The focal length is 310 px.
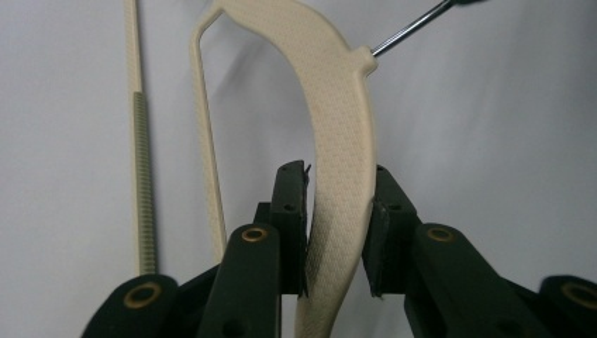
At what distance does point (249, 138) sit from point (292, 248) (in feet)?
0.29

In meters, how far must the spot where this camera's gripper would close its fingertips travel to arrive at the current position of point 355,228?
0.04

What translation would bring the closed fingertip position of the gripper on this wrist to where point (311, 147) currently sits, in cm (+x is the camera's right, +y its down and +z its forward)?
(-0.4, -1.8, 3.0)

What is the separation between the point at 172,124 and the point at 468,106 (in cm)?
14.7

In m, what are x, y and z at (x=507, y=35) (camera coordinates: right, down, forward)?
(0.098, -0.062, 0.142)

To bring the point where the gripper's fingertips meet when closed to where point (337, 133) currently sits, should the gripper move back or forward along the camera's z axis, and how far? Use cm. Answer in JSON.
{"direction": "back", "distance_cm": 3.5}

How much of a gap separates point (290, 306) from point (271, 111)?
0.09m

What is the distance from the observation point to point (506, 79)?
5.31 inches

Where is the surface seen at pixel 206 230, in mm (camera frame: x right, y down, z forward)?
(-43, 28, 140)

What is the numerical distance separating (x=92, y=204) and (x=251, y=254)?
138 millimetres

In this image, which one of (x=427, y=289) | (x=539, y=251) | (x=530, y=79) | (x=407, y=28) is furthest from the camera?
(x=407, y=28)

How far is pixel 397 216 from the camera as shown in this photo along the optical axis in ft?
0.23

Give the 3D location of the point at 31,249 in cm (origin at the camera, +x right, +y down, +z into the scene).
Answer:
(-13.8, 4.2, 15.6)

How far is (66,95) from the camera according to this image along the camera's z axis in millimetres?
192

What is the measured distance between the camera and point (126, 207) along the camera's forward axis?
0.15m

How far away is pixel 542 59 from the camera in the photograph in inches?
5.29

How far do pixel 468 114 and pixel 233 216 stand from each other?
4.48 inches

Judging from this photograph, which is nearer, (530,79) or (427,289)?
(427,289)

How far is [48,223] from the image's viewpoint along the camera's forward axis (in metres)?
0.16

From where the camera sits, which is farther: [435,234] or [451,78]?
[451,78]

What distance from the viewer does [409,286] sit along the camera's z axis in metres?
0.07

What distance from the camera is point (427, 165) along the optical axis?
129mm

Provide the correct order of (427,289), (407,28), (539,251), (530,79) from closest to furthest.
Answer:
(427,289) → (539,251) → (530,79) → (407,28)

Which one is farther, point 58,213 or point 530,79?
point 58,213

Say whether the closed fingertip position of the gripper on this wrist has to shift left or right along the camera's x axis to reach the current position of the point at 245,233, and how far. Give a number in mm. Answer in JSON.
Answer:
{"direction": "left", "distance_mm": 22}

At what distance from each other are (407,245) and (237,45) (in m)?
0.15

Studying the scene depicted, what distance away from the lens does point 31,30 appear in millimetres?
224
